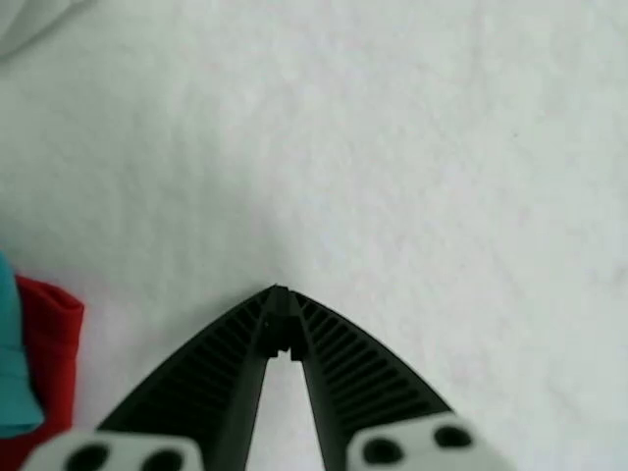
**what depth is pixel 316,192 at
Use cm. Use a full sentence.**
Pixel 316,192 appears at a camera distance of 14.7 cm.

**Which of these is closer to the viewer: pixel 283,316 or pixel 36,166? Use a full sentence.**
Comparing how far pixel 283,316 and pixel 36,166 are from the camera, the nearer is pixel 283,316.

**Measure the straight-line distance from the red shirt at 54,354 to pixel 283,316. Use cm. Use a full sentence.**
Between the red shirt at 54,354 and pixel 283,316, the distance is 8.4 cm.

**In this picture, how far from the camera is the red shirt at 54,354 (cm)? Use a full sentence.**
In this image, the depth of the red shirt at 54,354 is roughly 14.6 cm.

